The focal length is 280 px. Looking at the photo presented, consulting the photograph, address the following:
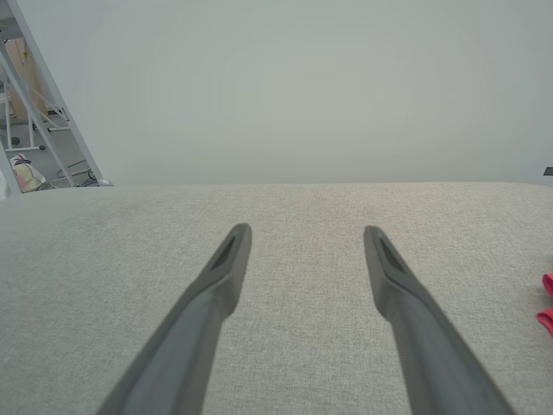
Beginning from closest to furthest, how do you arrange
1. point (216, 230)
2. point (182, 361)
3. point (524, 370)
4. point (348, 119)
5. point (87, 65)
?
point (182, 361) → point (524, 370) → point (216, 230) → point (348, 119) → point (87, 65)

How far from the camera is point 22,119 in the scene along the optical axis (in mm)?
2364

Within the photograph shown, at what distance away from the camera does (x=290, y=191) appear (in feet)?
1.473

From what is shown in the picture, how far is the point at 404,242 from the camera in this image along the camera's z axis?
0.310m

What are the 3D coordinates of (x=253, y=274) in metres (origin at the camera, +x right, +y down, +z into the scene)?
(-0.024, 0.070, 0.298)

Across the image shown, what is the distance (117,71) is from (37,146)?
2.227 m

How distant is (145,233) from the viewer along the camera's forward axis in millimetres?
387

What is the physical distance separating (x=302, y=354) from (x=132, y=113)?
2.298 ft

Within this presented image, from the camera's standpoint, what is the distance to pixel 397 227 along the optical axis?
33.5 cm

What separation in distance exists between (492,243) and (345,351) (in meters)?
0.211

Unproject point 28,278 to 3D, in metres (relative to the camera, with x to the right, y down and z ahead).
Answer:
(-0.291, 0.083, 0.344)

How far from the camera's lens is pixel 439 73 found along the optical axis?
48.6 cm

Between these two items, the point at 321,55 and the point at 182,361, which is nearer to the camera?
the point at 182,361

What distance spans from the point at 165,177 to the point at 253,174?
0.868 feet

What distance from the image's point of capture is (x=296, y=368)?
0.216 meters

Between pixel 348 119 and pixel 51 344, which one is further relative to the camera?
pixel 348 119

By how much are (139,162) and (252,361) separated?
71.5cm

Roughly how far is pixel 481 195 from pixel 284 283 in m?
0.316

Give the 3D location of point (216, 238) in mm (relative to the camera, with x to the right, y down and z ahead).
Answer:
(-73, 39, 355)

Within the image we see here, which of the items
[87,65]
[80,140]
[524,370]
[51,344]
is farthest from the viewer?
[80,140]

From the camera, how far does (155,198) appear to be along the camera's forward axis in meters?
0.478

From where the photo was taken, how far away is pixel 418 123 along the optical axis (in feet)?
1.791

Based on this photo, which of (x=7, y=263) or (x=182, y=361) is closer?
(x=182, y=361)
